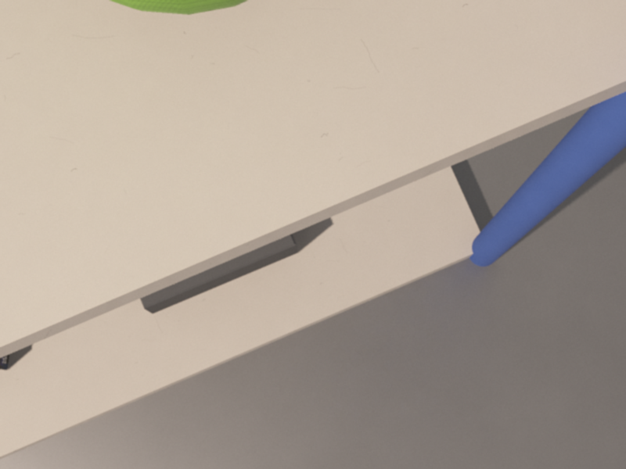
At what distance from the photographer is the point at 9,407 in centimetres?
57.8

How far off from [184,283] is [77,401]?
0.073m

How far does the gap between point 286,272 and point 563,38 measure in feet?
1.046

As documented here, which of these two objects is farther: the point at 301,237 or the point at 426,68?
the point at 301,237

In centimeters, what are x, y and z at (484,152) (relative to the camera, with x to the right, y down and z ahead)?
(7.6, -3.6, 60.6)

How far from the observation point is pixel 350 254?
0.585m

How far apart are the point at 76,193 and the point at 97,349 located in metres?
0.316

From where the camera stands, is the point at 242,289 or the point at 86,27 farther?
the point at 242,289

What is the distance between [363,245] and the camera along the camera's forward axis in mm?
586

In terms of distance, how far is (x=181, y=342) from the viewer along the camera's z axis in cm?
58.1

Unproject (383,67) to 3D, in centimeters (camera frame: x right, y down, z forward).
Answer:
(1.4, -3.4, 27.6)

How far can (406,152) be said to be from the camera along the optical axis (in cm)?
27.4

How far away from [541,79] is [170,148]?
0.248 feet

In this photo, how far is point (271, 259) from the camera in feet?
1.870

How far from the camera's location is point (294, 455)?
23.21 inches

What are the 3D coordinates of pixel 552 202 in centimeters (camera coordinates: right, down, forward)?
(7.3, -1.0, 42.0)

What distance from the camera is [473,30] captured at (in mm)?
277

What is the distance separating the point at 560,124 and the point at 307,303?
0.454 ft

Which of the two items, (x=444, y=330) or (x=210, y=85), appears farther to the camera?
(x=444, y=330)

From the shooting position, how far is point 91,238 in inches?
10.71

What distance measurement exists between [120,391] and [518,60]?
34.1cm
